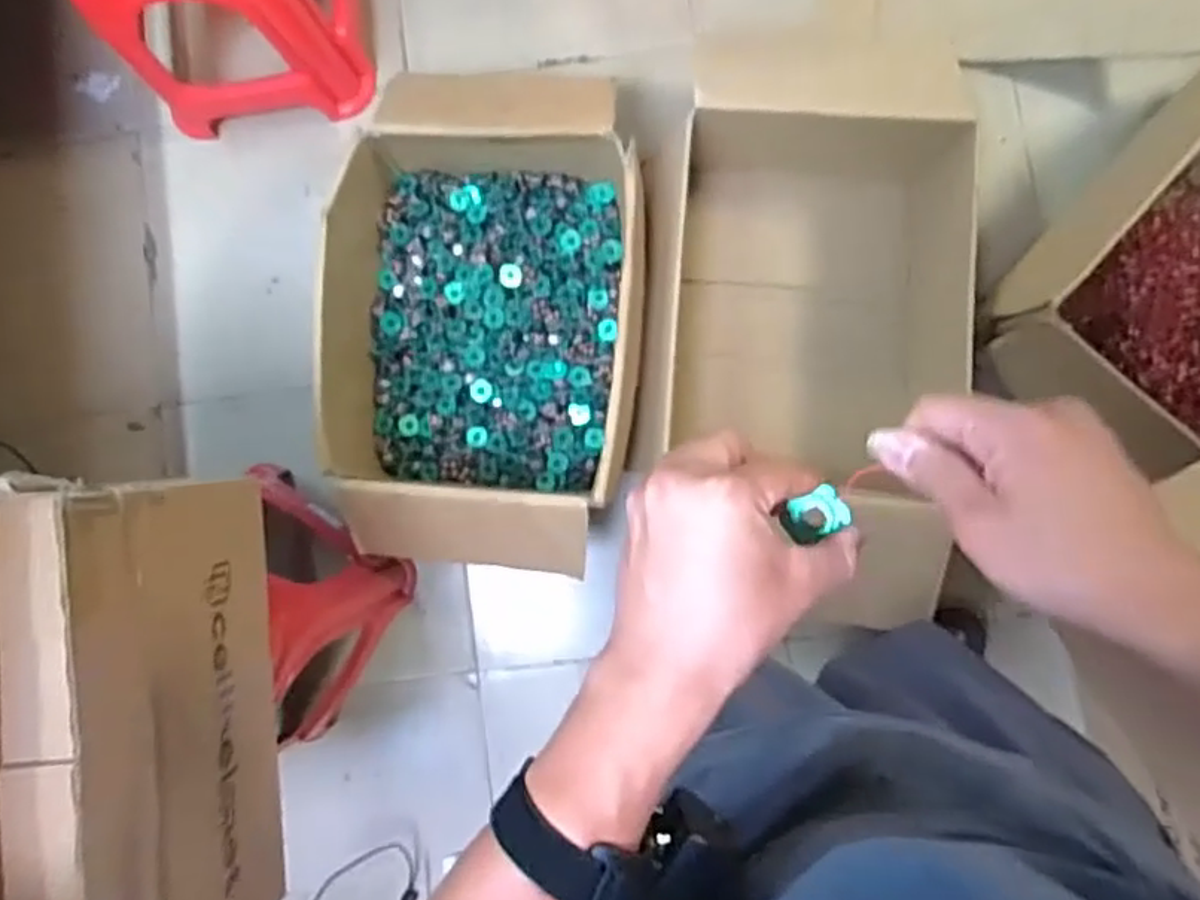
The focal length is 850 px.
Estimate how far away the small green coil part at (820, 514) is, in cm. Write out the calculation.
Edge pixels: (784, 530), (845, 501)
Physical span ~ 3.3 cm
Span in pixels = sqrt((845 - 784)**2 + (530 - 501)**2) = 68 px
Distance from the camera = focal length * physical span / span in pixels = 850 * 3.3 / 68 = 41.2 cm
